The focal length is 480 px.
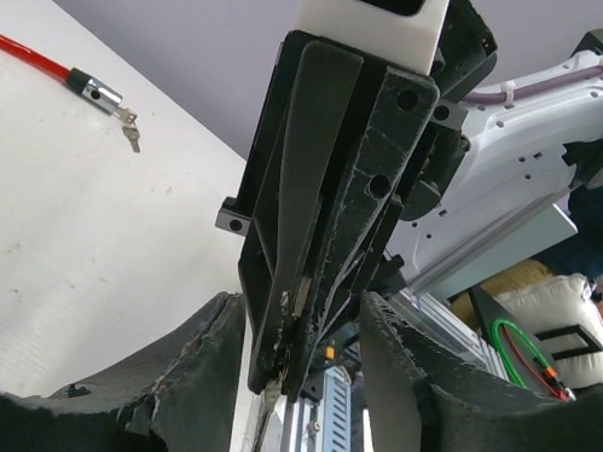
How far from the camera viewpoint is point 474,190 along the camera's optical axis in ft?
1.48

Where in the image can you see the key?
(261, 426)

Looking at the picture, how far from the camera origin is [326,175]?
17.5 centimetres

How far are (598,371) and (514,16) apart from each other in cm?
151.4

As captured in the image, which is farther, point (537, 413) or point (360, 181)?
point (360, 181)

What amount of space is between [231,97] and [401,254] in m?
0.40

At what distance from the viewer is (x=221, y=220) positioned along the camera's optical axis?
221 mm

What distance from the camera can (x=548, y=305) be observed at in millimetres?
1568

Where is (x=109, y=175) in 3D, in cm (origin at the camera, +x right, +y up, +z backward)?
(-19.9, 5.2, -49.0)

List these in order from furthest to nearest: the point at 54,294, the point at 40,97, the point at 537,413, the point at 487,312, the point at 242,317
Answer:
the point at 487,312 > the point at 40,97 > the point at 54,294 > the point at 242,317 > the point at 537,413

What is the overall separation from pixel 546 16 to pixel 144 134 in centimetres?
55.3

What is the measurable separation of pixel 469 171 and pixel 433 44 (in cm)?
19.0

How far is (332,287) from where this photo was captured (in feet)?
0.53

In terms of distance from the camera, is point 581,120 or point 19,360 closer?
point 19,360

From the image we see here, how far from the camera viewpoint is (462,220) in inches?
18.51

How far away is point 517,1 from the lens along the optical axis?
634mm

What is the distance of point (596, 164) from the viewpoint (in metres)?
0.43

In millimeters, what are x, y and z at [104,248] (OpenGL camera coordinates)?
(-176, -20, -422)
